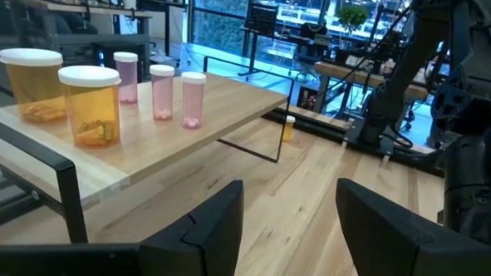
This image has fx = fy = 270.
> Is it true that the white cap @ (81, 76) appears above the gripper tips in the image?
yes
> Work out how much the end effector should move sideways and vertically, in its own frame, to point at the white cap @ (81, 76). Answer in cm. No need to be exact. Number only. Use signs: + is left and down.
16, -3
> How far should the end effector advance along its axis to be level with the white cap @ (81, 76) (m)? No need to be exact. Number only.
0.13
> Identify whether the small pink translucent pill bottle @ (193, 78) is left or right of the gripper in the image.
left
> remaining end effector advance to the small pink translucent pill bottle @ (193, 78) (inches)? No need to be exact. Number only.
8
